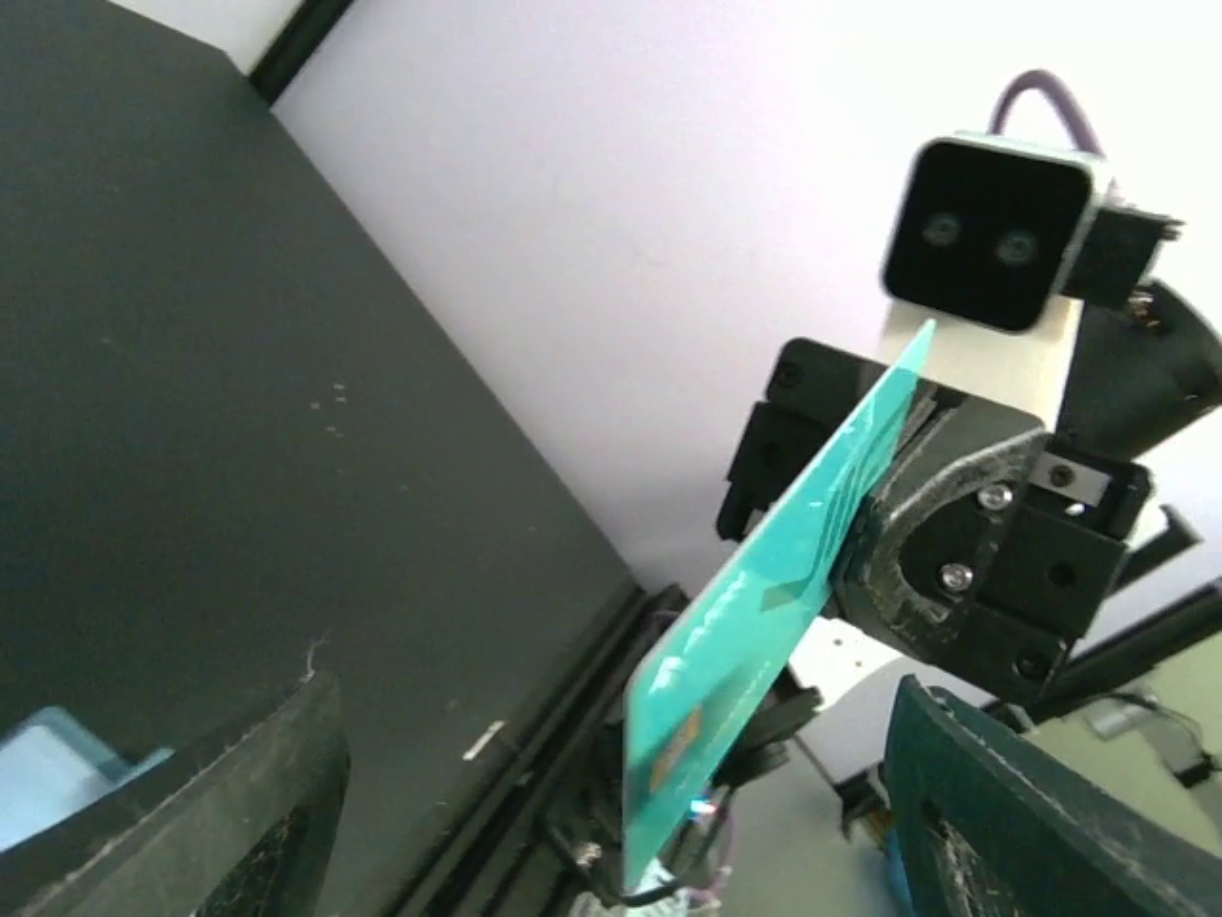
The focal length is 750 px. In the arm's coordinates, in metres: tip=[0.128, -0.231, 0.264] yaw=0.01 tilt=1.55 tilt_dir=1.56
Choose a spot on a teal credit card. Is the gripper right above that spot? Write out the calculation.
Teal credit card: at (694, 692)
Spot straight below the gripper: (617, 723)
Error right in the image ≈ -0.004 m
Error up in the image ≈ -0.008 m, after correcting for the viewing angle (in raw pixels, the point is above the landing spot)
Image right, in the arm's axes = (cos(yaw), sin(yaw)) = (cos(0.01), sin(0.01)) = (1.000, 0.010)
Image up, in the arm's axes = (-sin(yaw), cos(yaw)) = (-0.010, 1.000)
Move = error right × image right + error up × image up = -0.004 × (1.000, 0.010) + (-0.008) × (-0.010, 1.000) = (-0.004, -0.008) m
Goal = tip + move = (0.128, -0.231) + (-0.004, -0.008) = (0.124, -0.239) m
Length of the move = √((-0.004)² + (-0.008)²) = 0.009 m
Lined up (within 0.02 m)? 0.009 < 0.02, so yes
